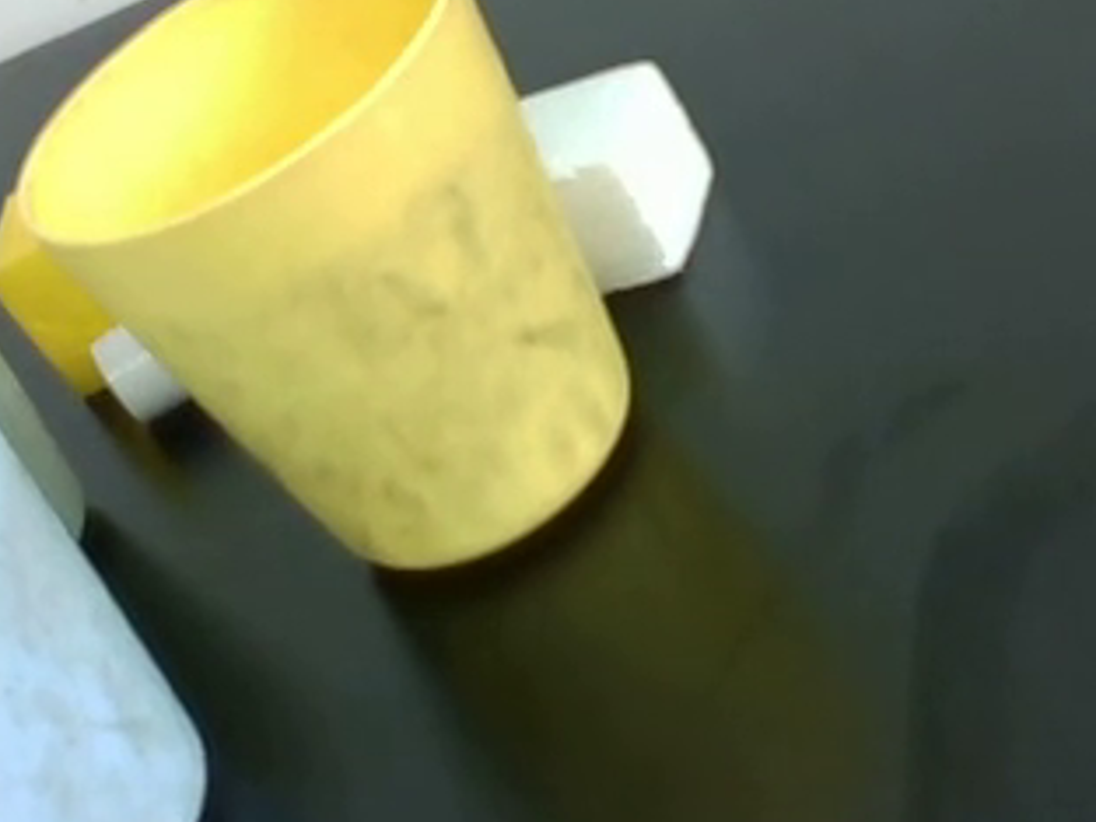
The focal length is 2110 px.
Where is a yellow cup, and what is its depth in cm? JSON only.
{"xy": [295, 187], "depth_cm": 29.9}
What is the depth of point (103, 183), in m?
0.35
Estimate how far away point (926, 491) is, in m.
0.31
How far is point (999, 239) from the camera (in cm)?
33.9
